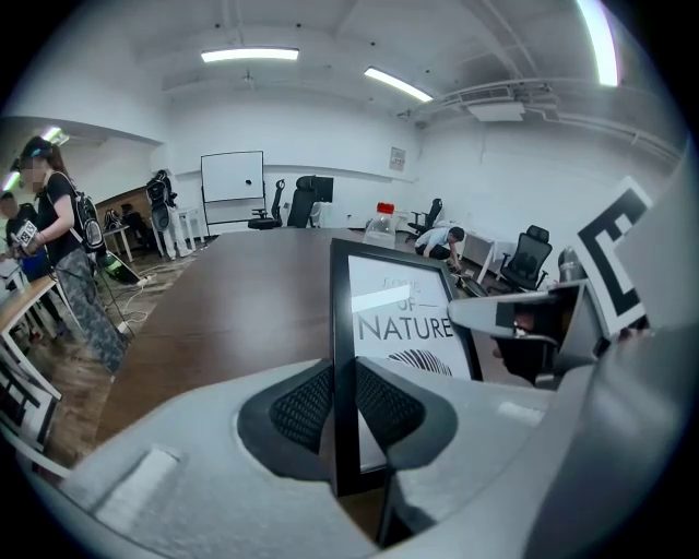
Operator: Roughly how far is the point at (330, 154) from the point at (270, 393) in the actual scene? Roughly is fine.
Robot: 4.0 metres
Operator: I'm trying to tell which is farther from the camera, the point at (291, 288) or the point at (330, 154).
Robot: The point at (330, 154)
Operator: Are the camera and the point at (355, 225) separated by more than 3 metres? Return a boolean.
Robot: True
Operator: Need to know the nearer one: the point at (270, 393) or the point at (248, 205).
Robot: The point at (270, 393)
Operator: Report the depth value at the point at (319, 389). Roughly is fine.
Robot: 0.1 metres
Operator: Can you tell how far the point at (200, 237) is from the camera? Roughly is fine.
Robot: 2.9 metres
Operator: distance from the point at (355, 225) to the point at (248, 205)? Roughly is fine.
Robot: 2.6 metres
